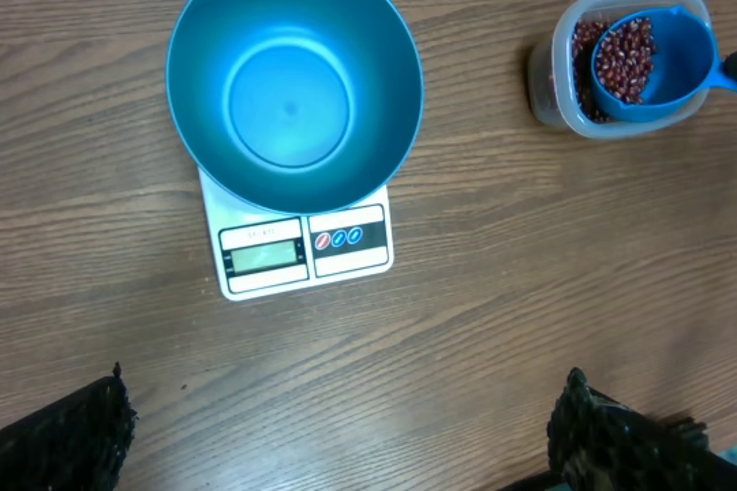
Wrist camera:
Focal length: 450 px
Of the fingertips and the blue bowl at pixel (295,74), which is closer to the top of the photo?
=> the blue bowl at pixel (295,74)
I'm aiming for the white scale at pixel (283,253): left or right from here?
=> left
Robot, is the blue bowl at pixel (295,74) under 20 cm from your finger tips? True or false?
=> false
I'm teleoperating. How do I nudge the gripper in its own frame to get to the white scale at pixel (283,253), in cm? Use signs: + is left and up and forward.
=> [5.6, -9.7, 26.2]
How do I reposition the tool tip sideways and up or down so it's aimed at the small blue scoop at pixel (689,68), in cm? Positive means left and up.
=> [-28.5, 4.4]
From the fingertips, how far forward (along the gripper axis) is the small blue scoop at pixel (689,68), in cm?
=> 32.6
